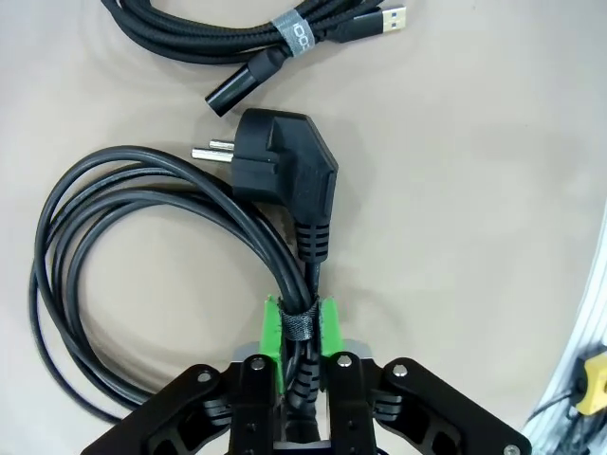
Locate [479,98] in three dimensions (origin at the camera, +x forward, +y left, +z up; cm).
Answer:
(14.5, -8.8, 6.7)

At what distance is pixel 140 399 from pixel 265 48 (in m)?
0.186

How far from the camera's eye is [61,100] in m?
0.136

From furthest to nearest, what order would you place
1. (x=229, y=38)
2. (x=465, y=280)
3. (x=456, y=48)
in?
1. (x=465, y=280)
2. (x=456, y=48)
3. (x=229, y=38)

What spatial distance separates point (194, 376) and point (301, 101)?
0.117 meters

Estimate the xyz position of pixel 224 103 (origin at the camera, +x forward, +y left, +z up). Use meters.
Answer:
(0.129, 0.031, 0.052)

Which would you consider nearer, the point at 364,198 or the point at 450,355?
the point at 364,198

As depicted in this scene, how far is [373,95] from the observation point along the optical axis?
14.4 centimetres

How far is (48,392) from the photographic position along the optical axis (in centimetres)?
17.2

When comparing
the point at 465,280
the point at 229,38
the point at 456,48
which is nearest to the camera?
the point at 229,38

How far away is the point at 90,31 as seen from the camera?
12.9 cm

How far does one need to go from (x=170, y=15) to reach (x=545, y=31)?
0.657 ft

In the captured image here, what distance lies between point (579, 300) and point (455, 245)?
116 mm

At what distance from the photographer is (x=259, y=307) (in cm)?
16.3

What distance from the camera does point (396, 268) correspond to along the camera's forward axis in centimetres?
16.2

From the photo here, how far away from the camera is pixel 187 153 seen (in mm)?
146

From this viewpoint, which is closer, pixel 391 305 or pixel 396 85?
pixel 396 85

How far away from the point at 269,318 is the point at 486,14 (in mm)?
184

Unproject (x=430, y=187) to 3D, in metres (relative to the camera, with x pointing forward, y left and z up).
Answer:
(0.154, -0.060, 0.022)

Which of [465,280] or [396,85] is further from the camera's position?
[465,280]

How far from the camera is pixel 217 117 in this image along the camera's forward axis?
0.470 ft

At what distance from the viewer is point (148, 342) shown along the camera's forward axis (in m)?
0.165

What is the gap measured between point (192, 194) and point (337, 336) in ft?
0.283
